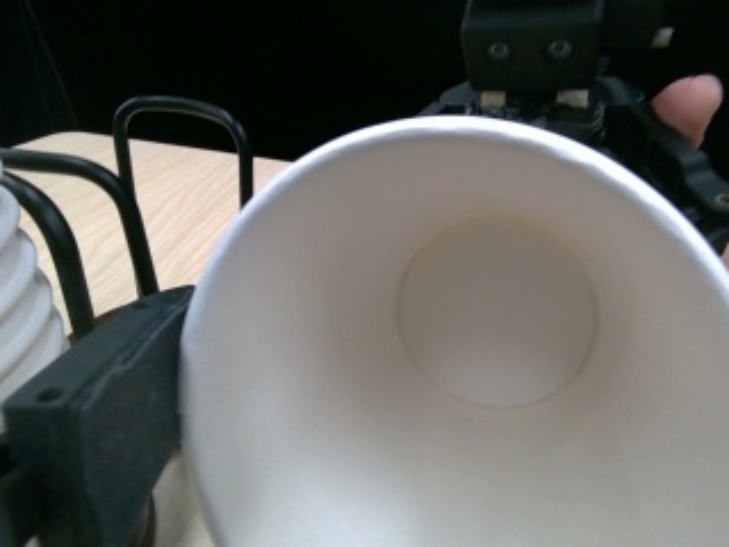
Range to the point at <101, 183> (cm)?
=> I'd estimate 16.0 centimeters.
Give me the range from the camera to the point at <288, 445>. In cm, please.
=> Looks like 7.9 centimeters.
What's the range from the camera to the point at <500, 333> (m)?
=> About 0.090 meters from the camera.
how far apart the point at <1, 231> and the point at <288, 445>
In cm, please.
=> Best guess: 8.8 centimeters.
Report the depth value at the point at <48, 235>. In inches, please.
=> That's 5.4 inches.
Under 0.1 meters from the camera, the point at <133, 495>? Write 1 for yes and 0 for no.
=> 1
